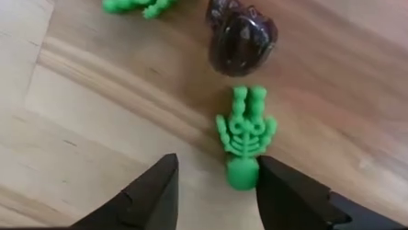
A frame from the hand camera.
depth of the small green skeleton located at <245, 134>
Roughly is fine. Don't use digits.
Nine centimetres
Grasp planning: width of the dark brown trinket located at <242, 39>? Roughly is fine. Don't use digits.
Two centimetres
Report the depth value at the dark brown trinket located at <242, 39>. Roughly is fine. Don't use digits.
Eight centimetres
